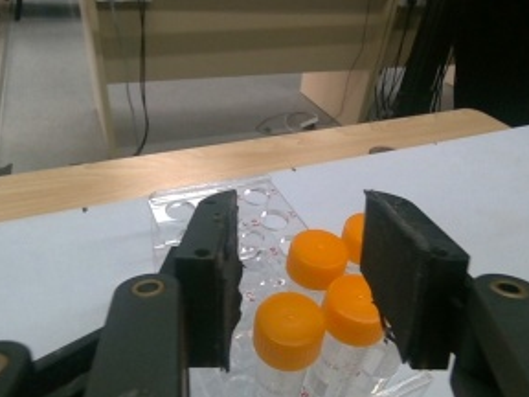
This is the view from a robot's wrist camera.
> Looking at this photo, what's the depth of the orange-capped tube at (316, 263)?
Estimated at 133 millimeters.
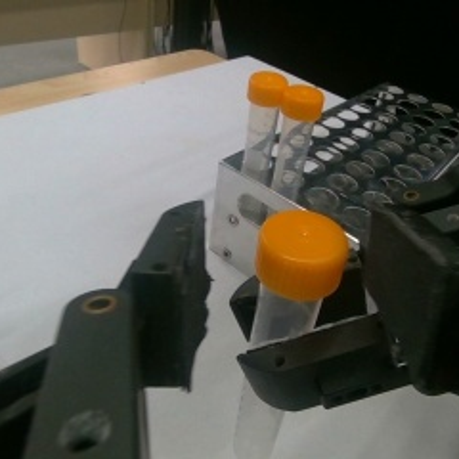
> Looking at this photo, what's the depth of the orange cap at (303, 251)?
Estimated at 95 millimeters.
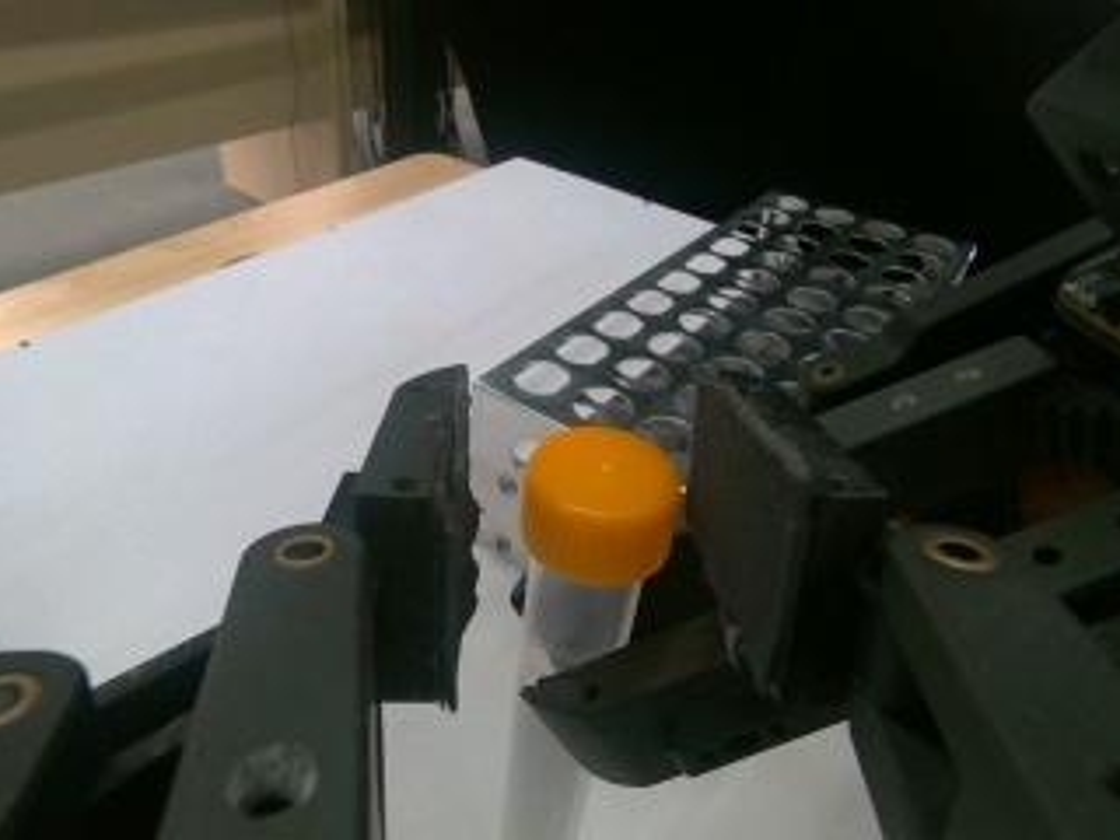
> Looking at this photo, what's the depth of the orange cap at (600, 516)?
Estimated at 95 millimeters.
